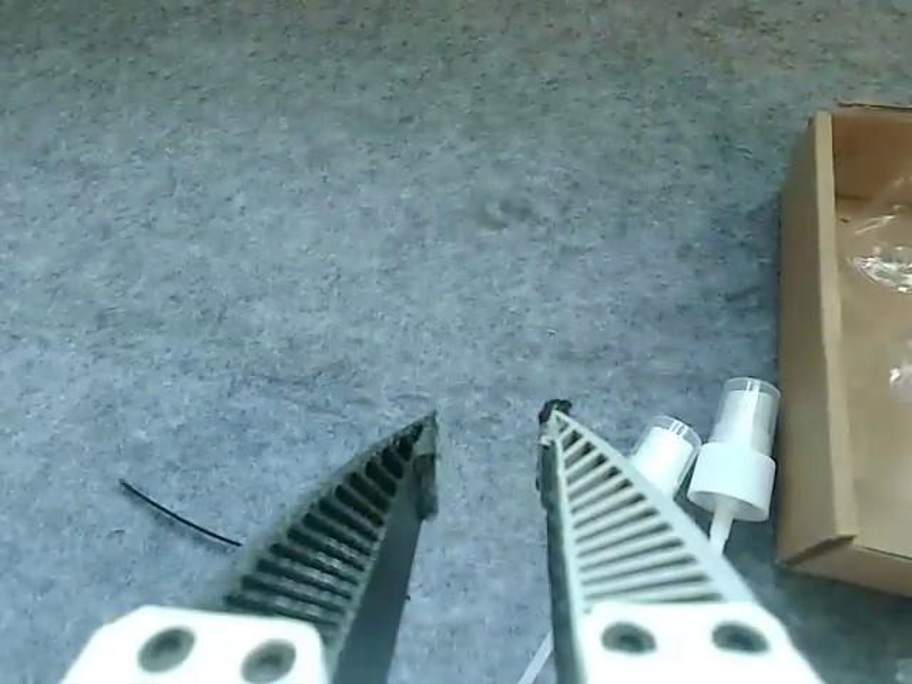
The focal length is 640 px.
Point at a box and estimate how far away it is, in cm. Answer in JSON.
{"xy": [814, 356], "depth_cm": 18.9}
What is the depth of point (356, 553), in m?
0.098
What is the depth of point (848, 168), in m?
0.240
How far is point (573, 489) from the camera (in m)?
0.108
